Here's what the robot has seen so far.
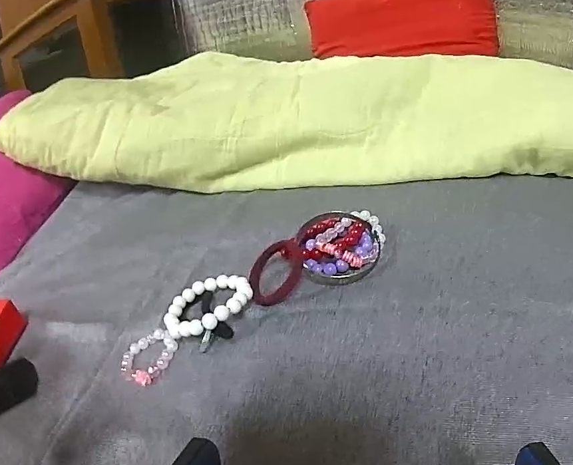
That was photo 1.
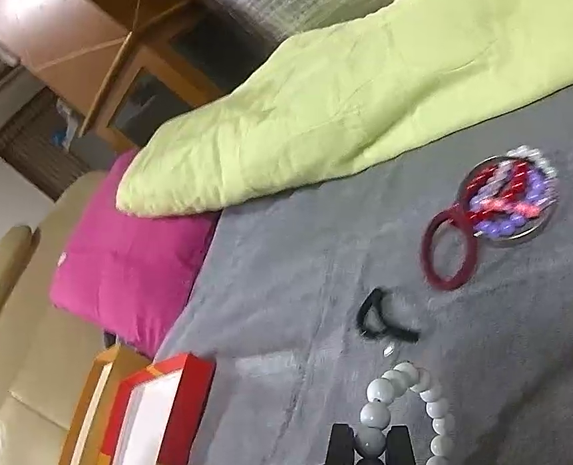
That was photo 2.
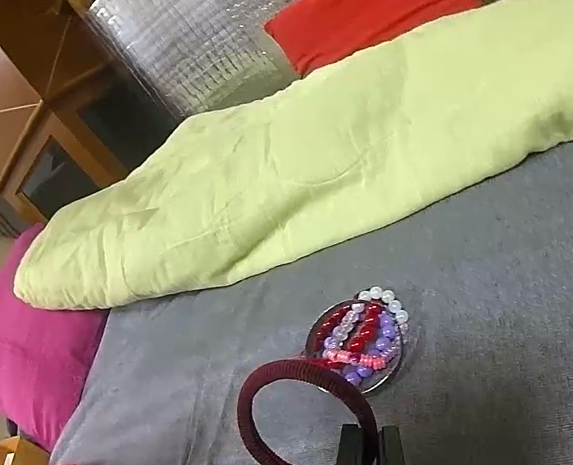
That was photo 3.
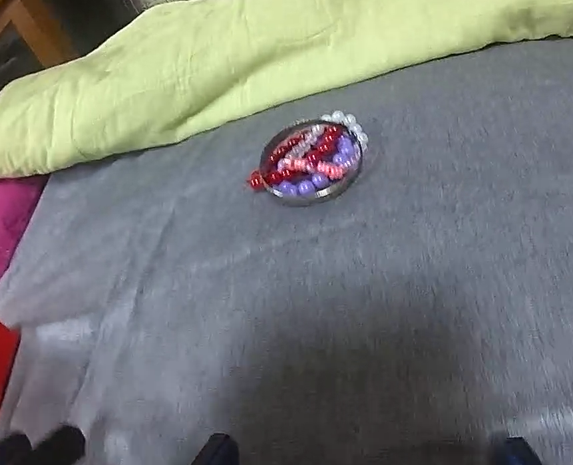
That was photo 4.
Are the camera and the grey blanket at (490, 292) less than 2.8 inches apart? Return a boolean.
False

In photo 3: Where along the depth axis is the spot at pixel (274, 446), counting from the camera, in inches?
9.0 inches.

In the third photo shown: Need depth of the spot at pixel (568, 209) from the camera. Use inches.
8.6 inches.

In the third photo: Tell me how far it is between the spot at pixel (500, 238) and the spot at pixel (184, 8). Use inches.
35.9 inches.

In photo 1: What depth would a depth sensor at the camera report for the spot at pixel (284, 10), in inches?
36.2 inches.

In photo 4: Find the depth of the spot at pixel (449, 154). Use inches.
8.4 inches.

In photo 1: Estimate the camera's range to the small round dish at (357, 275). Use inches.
10.8 inches.

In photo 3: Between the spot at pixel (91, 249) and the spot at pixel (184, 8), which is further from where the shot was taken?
The spot at pixel (184, 8).

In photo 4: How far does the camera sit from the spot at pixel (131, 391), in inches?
7.9 inches.

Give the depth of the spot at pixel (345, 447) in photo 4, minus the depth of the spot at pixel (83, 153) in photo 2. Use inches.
-160.6 inches.

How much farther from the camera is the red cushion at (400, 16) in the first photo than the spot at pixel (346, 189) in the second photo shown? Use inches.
13.5 inches.

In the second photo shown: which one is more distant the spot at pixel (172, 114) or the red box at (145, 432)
The spot at pixel (172, 114).

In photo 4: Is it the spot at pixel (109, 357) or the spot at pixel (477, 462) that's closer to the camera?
The spot at pixel (477, 462).

